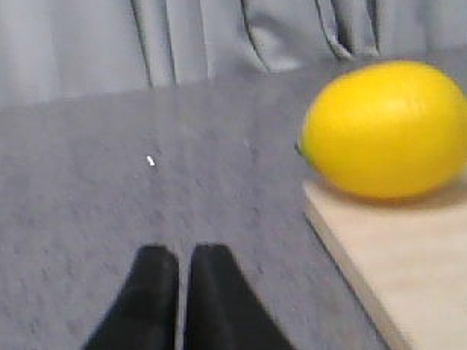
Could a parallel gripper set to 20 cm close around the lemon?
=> Yes.
